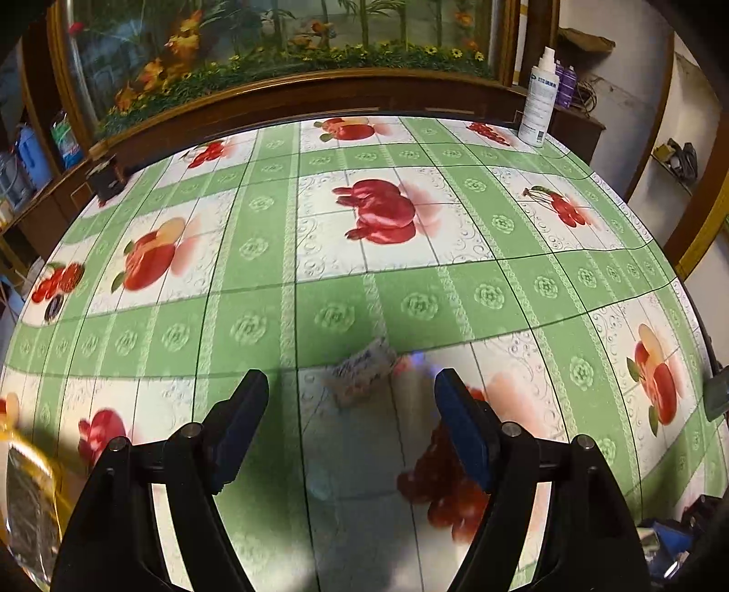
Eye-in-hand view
Calculate the distance from pixel <551, 212> to pixel <570, 280>. Answer in centimeters.
Answer:
9.2
Distance of pixel <191, 129> relative to pixel <247, 193>, in centimeters?
Answer:
89.9
Could you estimate how far pixel <478, 444> is from the camera, in centimeters?
Answer:
6.9
Pixel <551, 212> is how far from the camera, in centimeters?
Answer:
21.7
Find the depth of pixel <382, 422>. Answer in centimeters.
Answer:
12.3
How far into the scene is pixel <570, 280>, counting from the camera, in centimeters?
Answer:
16.8
What is the depth value of pixel <191, 129>, in centimeters?
Answer:
77.6
